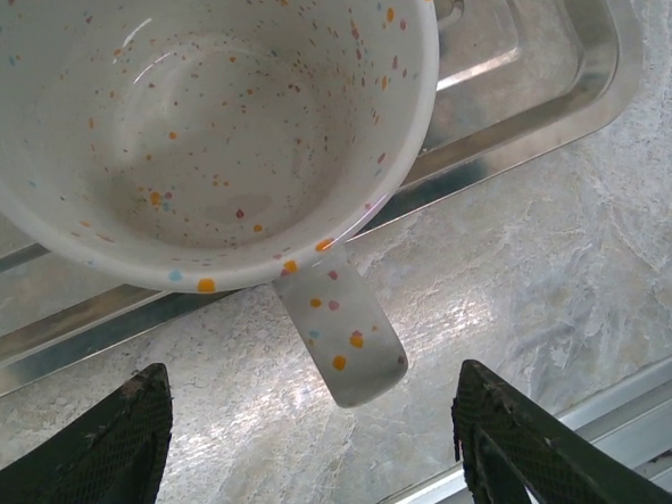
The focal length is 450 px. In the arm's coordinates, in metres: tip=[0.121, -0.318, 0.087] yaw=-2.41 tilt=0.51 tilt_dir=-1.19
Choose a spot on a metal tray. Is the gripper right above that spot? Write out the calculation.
Metal tray: at (541, 42)
Where the gripper would land: (313, 386)
Gap right in the image ≈ 0.116 m
Gap up in the image ≈ 0.113 m
Image right, in the arm's axes = (cos(yaw), sin(yaw)) = (cos(-2.41), sin(-2.41)) = (-0.744, -0.668)
Image up, in the arm's axes = (-sin(yaw), cos(yaw)) = (0.668, -0.744)
Move = gap right × image right + gap up × image up = 0.116 × (-0.744, -0.668) + 0.113 × (0.668, -0.744) = (-0.011, -0.162) m
Target = tip + move = (0.121, -0.318) + (-0.011, -0.162) = (0.110, -0.480) m
Distance to move = √((-0.011)² + (-0.162)²) = 0.162 m
Lined up (within 0.02 m)? 0.162 ≥ 0.02, so no
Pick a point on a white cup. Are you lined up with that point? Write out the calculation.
White cup: at (192, 123)
Where the gripper would land: (313, 386)
Gap right in the image ≈ -0.029 m
Gap up in the image ≈ 0.072 m
Image right, in the arm's axes = (cos(yaw), sin(yaw)) = (cos(-2.41), sin(-2.41)) = (-0.744, -0.668)
Image up, in the arm's axes = (-sin(yaw), cos(yaw)) = (0.668, -0.744)
Move = gap right × image right + gap up × image up = -0.029 × (-0.744, -0.668) + 0.072 × (0.668, -0.744) = (0.070, -0.034) m
Target = tip + move = (0.121, -0.318) + (0.070, -0.034) = (0.191, -0.352) m
Distance to move = √(0.070² + (-0.034)²) = 0.078 m
Lined up (within 0.02 m)? 0.078 ≥ 0.02, so no
